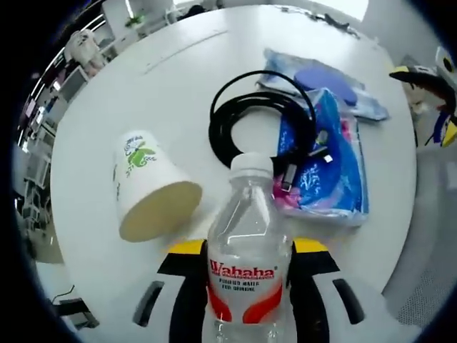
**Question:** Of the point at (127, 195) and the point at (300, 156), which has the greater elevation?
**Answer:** The point at (127, 195)

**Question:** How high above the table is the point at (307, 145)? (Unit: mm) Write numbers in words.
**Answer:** Eighteen millimetres

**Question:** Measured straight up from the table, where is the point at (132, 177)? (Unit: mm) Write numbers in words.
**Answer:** Sixty-three millimetres

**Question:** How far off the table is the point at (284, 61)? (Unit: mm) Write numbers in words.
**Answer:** Fifteen millimetres

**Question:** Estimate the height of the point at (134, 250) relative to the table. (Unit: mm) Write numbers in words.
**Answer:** Zero millimetres

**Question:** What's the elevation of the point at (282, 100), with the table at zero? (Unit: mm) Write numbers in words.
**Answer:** Seventeen millimetres

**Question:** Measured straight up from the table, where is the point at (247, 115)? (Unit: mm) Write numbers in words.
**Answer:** Zero millimetres

